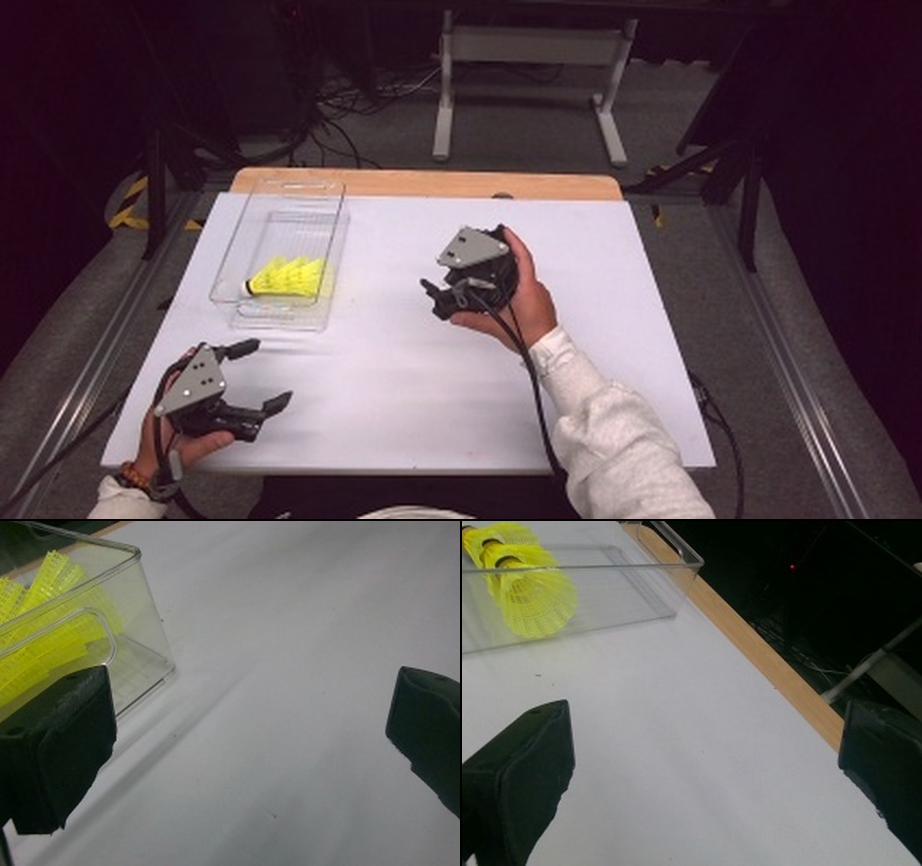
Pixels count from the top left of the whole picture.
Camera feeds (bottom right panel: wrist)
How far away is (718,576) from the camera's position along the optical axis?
154.6cm

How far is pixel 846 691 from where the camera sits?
1618 mm

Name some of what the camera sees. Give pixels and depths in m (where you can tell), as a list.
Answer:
- bin (662, 592): 0.333 m
- wooden strip (756, 656)

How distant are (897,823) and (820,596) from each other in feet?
5.413

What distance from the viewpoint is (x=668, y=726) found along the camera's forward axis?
0.931ft

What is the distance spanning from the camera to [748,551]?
143.1 centimetres

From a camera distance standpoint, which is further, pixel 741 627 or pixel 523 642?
pixel 741 627

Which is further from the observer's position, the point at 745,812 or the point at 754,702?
the point at 754,702

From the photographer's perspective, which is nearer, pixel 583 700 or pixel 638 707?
pixel 583 700

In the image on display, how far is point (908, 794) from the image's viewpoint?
2.83 inches

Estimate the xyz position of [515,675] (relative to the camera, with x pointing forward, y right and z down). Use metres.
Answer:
(0.249, -0.144, -0.015)

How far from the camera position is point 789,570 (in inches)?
71.18

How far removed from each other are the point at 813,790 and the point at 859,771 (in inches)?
9.56

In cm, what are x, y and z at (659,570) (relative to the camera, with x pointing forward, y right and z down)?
(30.0, -3.1, -11.9)

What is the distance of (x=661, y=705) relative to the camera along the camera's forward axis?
295mm

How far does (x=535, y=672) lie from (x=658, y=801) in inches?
5.83

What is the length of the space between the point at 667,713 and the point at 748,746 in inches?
3.45

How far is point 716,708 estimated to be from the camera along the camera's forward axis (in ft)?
1.064
